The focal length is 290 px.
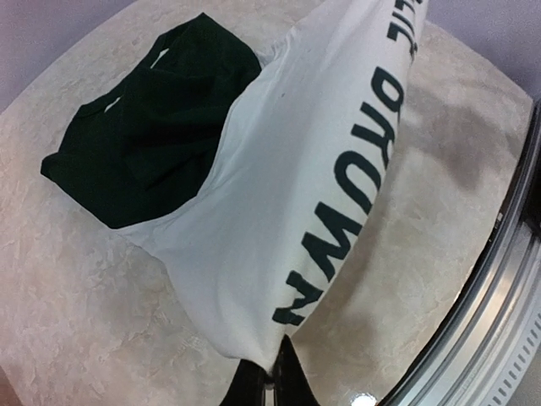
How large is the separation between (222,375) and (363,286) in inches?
8.29

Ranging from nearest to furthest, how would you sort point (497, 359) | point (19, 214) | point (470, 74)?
point (497, 359) < point (19, 214) < point (470, 74)

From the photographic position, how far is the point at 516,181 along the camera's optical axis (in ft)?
0.909

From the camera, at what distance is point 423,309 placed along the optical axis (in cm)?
23.5

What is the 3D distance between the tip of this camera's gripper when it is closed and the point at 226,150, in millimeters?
204

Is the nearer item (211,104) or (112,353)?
(112,353)

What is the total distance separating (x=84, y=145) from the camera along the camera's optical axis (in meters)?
0.295

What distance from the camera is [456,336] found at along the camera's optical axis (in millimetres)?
222

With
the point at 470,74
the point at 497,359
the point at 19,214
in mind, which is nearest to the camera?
the point at 497,359

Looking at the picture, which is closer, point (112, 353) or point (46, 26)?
point (112, 353)

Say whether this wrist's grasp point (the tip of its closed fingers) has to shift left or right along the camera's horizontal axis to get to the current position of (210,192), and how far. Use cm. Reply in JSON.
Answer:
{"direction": "left", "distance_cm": 5.4}

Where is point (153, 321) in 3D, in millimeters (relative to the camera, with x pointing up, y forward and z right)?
(-117, 243, -109)

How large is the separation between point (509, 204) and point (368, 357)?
0.249 metres

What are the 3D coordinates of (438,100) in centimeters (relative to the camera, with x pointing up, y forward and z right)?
(13.1, 32.3, 22.6)

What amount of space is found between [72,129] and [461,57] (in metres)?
0.585

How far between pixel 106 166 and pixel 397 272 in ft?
1.058

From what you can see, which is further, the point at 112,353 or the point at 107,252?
the point at 107,252

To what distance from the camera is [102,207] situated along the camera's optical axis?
10.64 inches

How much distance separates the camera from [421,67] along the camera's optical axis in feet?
1.131

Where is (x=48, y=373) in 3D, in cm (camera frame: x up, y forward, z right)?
(-19.8, 21.8, -24.8)

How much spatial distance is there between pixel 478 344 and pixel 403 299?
107 millimetres

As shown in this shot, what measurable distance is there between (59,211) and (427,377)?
0.440m

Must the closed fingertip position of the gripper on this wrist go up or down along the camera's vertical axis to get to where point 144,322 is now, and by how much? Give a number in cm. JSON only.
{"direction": "down", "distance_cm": 6.6}

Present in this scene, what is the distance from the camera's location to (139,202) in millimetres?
272

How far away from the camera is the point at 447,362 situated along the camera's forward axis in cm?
21.3

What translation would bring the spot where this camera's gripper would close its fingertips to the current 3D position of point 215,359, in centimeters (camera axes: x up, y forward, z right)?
(-9.2, 13.7, -4.8)

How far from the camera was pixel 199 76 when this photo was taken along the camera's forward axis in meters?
0.302
